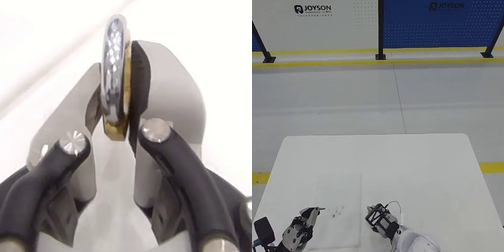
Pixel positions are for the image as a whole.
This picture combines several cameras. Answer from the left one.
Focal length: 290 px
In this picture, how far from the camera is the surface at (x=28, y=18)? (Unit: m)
About 0.175 m

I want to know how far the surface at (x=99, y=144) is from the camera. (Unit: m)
About 0.164 m

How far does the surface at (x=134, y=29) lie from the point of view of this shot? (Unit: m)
About 0.178 m

